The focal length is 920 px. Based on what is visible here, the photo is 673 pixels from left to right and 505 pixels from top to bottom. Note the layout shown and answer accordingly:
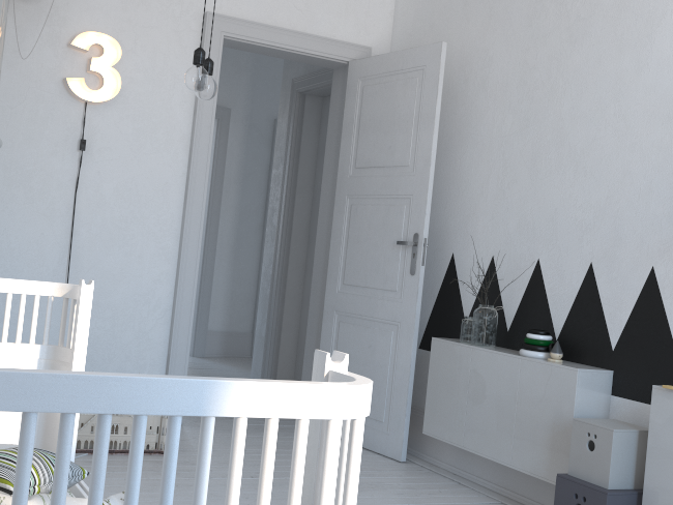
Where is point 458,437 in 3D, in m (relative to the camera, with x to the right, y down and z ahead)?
(0.54, 0.82, 4.14)

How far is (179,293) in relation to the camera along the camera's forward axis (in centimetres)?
474

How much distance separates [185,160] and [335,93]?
3.44 feet

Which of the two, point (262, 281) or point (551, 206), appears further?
point (262, 281)

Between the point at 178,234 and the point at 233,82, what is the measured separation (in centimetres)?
350

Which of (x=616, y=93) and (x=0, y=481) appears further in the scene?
(x=616, y=93)

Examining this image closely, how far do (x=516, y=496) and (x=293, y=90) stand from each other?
11.0 ft

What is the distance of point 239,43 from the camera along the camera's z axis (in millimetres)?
4930

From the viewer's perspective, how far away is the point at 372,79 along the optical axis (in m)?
4.96

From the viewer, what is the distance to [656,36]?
141 inches

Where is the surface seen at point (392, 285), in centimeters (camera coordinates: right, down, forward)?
(28, 16, 466)

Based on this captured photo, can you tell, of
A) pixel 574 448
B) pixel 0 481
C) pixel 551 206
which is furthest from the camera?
pixel 551 206

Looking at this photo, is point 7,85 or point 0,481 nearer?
point 0,481

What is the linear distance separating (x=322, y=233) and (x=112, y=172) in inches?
51.2

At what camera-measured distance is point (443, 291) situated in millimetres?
4646

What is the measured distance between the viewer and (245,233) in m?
8.18

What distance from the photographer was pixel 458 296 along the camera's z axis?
453cm

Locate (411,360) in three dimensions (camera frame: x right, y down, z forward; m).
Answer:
(0.36, 0.52, 4.50)

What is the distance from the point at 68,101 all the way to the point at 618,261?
2.68 metres

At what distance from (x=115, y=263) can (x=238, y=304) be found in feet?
11.8

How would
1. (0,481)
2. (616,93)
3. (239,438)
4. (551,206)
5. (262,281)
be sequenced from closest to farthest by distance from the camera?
(239,438) < (0,481) < (616,93) < (551,206) < (262,281)

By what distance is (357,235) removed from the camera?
4936 millimetres

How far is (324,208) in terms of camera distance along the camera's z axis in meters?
5.30
